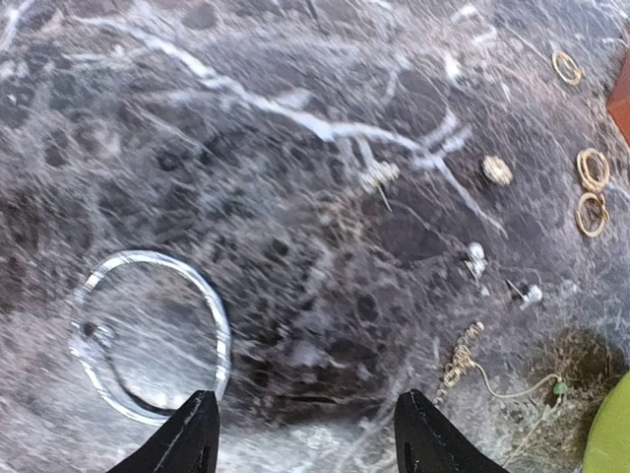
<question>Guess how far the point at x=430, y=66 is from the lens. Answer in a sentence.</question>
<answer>The point at x=430, y=66 lies at roughly 13.0 centimeters from the camera.</answer>
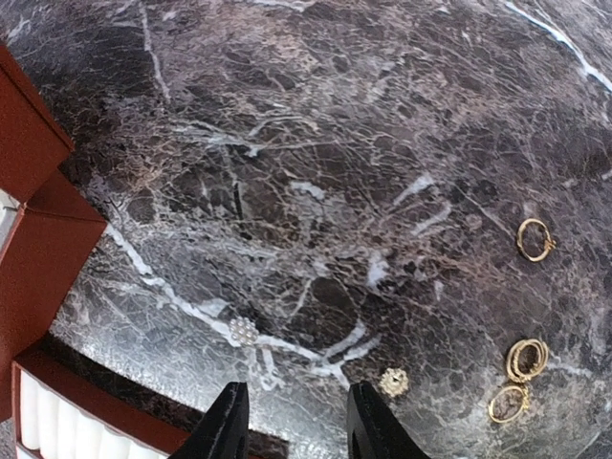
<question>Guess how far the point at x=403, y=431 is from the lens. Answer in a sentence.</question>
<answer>The point at x=403, y=431 lies at roughly 6.4 centimeters from the camera.</answer>
